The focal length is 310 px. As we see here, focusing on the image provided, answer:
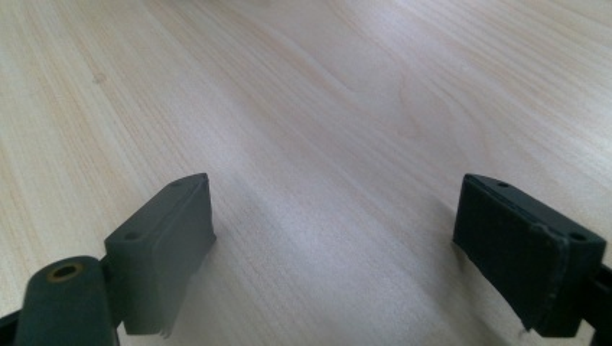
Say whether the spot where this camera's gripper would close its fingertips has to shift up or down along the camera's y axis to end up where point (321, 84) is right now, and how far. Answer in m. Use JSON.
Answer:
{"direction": "up", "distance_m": 0.044}

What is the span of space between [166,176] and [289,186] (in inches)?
1.77

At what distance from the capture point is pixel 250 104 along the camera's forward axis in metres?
0.130

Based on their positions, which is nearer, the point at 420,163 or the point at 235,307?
the point at 235,307

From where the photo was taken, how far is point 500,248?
0.072 meters

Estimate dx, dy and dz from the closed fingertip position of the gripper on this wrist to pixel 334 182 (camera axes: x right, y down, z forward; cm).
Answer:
(0.1, -0.3, 0.0)

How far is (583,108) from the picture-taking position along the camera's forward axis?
12.8 centimetres

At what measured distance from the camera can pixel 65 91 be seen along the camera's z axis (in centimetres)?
13.4

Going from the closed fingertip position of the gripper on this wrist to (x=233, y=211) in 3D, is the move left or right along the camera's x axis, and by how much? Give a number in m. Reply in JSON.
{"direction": "left", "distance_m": 0.034}

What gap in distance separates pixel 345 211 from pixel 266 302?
0.127ft

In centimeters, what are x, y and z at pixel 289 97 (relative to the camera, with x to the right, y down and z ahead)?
(-0.7, -3.2, 13.2)

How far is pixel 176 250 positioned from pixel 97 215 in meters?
0.058

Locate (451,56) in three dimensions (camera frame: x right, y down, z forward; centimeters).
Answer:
(6.6, -5.3, 14.2)

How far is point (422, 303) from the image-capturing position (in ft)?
0.306

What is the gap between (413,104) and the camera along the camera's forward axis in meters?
0.129

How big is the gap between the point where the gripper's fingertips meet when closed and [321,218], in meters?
0.011

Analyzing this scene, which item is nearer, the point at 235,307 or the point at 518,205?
the point at 518,205

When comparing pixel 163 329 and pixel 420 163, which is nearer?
pixel 163 329

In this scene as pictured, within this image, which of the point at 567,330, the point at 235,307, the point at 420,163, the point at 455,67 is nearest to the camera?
the point at 567,330

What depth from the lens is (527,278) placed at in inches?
2.57

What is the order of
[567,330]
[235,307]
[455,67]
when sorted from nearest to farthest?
[567,330] → [235,307] → [455,67]

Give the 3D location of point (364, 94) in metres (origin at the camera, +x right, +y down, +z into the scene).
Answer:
(0.025, -0.033, 0.132)

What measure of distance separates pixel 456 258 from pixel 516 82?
87 mm

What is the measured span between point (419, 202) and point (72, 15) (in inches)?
7.45

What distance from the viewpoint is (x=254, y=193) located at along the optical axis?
0.111m

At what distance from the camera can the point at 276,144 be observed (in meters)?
0.120

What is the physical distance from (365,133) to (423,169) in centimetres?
2.5
